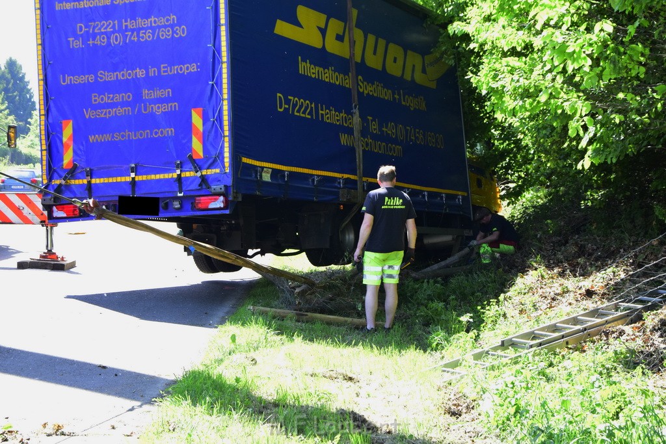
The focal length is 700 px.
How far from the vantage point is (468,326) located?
7613 millimetres

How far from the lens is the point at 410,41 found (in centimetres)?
1130

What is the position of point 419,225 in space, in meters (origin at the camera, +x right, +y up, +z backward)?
(1.47, -0.07, -11.90)

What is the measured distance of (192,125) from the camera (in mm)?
8156

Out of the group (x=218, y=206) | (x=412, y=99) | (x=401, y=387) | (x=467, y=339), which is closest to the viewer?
(x=401, y=387)

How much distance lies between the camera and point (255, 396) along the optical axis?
4703 millimetres

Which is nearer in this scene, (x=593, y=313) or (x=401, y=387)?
(x=401, y=387)

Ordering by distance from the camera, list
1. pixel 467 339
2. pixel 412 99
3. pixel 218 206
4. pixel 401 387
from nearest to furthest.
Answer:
pixel 401 387, pixel 467 339, pixel 218 206, pixel 412 99

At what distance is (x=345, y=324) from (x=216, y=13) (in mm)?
3771

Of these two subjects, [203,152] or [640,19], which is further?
[203,152]

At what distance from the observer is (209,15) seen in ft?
26.1

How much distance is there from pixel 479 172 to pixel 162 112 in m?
7.24

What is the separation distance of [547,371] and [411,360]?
1.16 meters

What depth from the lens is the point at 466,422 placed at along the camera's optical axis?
437 centimetres

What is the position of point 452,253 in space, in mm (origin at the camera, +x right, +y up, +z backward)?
(2186, -581, -12812)

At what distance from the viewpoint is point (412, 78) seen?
11359mm

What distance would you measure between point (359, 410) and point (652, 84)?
4372 mm

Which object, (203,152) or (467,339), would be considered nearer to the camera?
(467,339)

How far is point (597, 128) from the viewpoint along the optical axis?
21.2 feet

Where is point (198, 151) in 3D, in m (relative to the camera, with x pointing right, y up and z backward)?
(-1.56, 0.81, -8.12)

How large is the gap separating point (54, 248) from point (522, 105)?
10.3 metres

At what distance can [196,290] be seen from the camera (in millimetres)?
10117

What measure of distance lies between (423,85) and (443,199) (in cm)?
196
